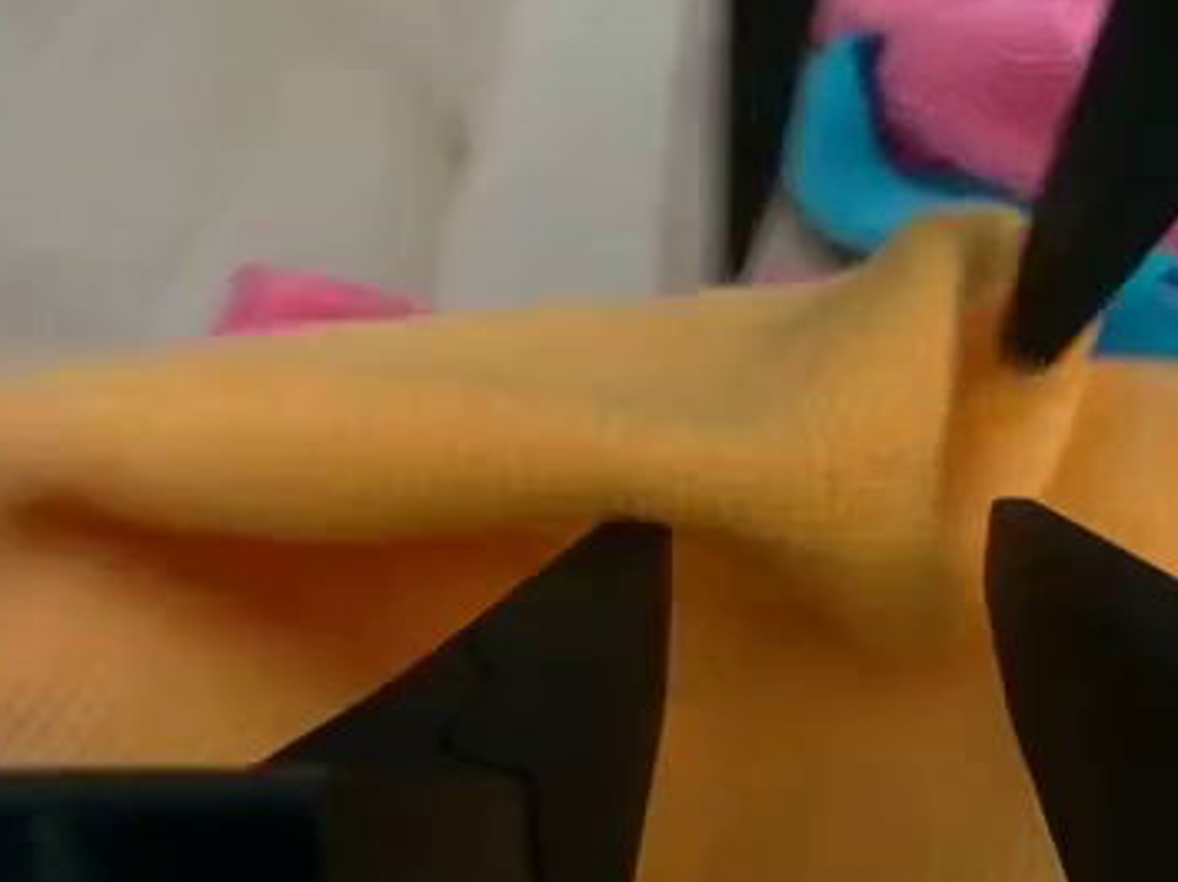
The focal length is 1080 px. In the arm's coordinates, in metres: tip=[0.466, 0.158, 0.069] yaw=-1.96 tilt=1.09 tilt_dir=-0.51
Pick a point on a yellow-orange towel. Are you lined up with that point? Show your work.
Yellow-orange towel: at (926, 301)
Spot straight below the gripper: (847, 540)
Error right in the image ≈ 0.008 m
Error up in the image ≈ 0.024 m
Image right, in the arm's axes = (cos(yaw), sin(yaw)) = (cos(-1.96), sin(-1.96)) = (-0.379, -0.925)
Image up, in the arm's axes = (-sin(yaw), cos(yaw)) = (0.925, -0.379)
Move = error right × image right + error up × image up = 0.008 × (-0.379, -0.925) + 0.024 × (0.925, -0.379) = (0.019, -0.016) m
New position = tip + move = (0.466, 0.158) + (0.019, -0.016) = (0.485, 0.142) m
Length of the move = √(0.019² + (-0.016)²) = 0.025 m
Lined up (within 0.02 m)? 0.025 ≥ 0.02, so no
